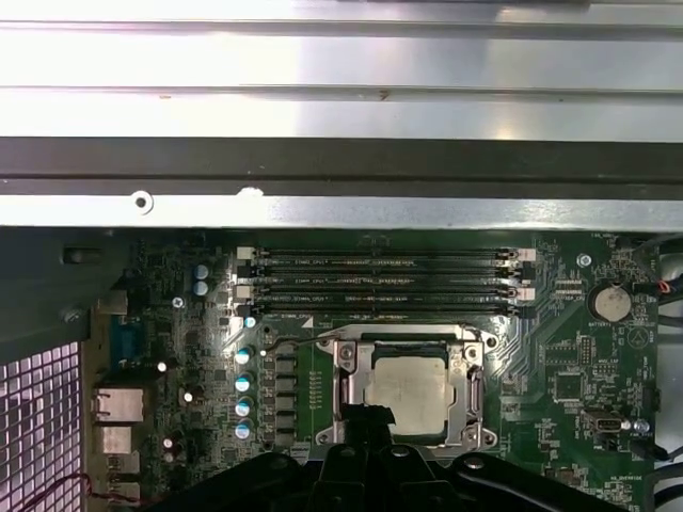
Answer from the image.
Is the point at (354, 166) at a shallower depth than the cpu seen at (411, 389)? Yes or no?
yes
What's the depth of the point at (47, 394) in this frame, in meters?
Seen from the camera, the point at (47, 394) lies at a depth of 0.182 meters.
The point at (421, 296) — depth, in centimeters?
The z-distance from the camera to the point at (421, 296) is 23.9 centimeters.
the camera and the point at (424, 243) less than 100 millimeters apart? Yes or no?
no
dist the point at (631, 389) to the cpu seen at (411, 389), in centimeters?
A straight line from the point at (631, 389) to the cpu seen at (411, 389) would be 13.0 centimeters long.
